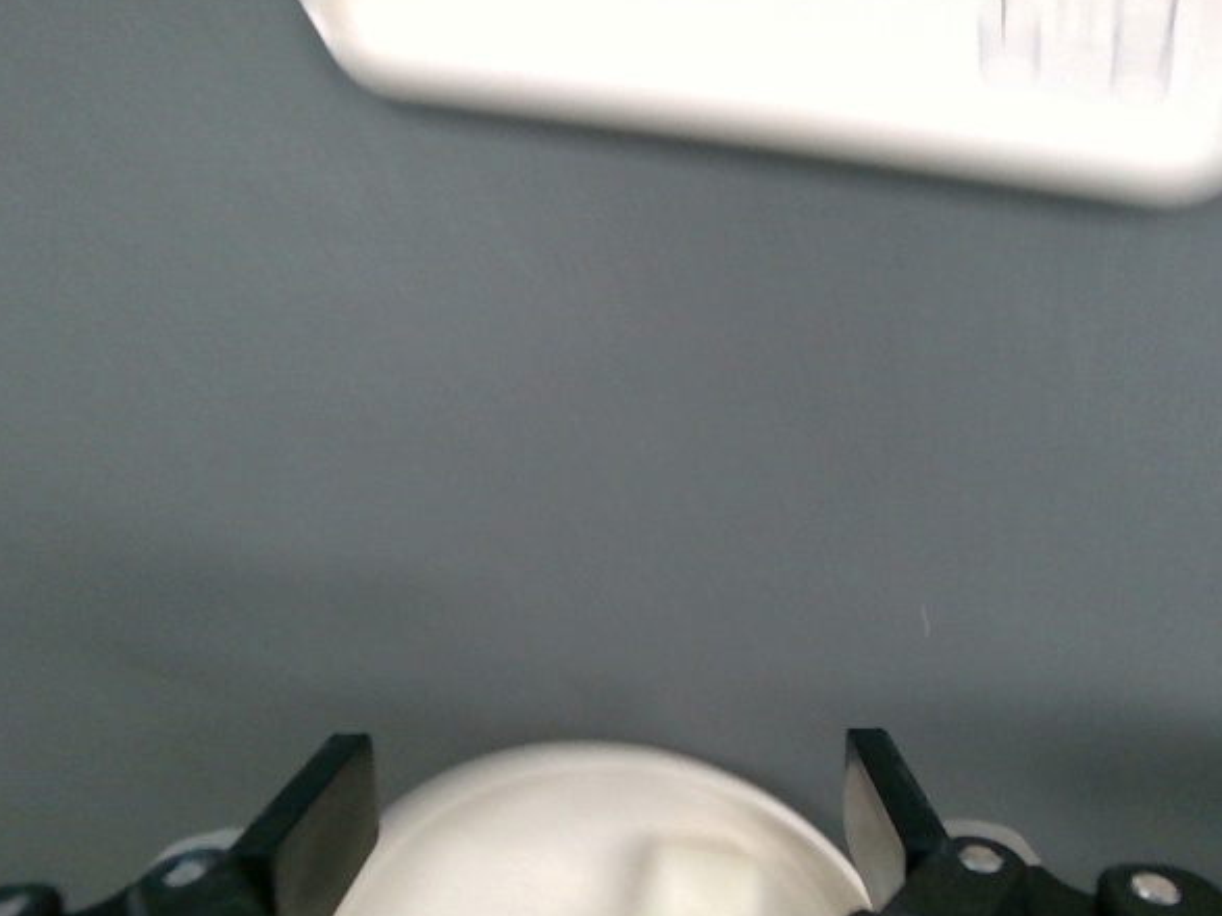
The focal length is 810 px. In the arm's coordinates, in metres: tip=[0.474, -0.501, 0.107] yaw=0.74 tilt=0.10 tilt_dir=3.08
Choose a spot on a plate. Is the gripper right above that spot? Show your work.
Plate: pixel (598, 856)
Where the gripper would land: (657, 659)
Gap right in the picture ≈ -0.020 m
Gap up in the picture ≈ -0.065 m
Picture right, in the arm's axes = (cos(yaw), sin(yaw)) = (cos(0.74), sin(0.74)) = (0.738, 0.674)
Picture up, in the arm's axes = (-sin(yaw), cos(yaw)) = (-0.674, 0.738)
Move = gap right × picture right + gap up × picture up = -0.020 × (0.738, 0.674) + (-0.065) × (-0.674, 0.738) = (0.029, -0.061) m
Target = tip + move = (0.474, -0.501) + (0.029, -0.061) = (0.503, -0.562) m
Length of the move = √(0.029² + (-0.061)²) = 0.068 m
Lined up (within 0.02 m)? 0.068 ≥ 0.02, so no
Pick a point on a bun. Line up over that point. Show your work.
Bun: pixel (696, 898)
Where the gripper would land: (657, 659)
Gap right in the picture ≈ 0.012 m
Gap up in the picture ≈ -0.077 m
Picture right, in the arm's axes = (cos(yaw), sin(yaw)) = (cos(0.74), sin(0.74)) = (0.738, 0.674)
Picture up, in the arm's axes = (-sin(yaw), cos(yaw)) = (-0.674, 0.738)
Move = gap right × picture right + gap up × picture up = 0.012 × (0.738, 0.674) + (-0.077) × (-0.674, 0.738) = (0.061, -0.049) m
Target = tip + move = (0.474, -0.501) + (0.061, -0.049) = (0.535, -0.550) m
Length of the move = √(0.061² + (-0.049)²) = 0.078 m
Lined up already (within 0.02 m)? 0.078 ≥ 0.02, so no
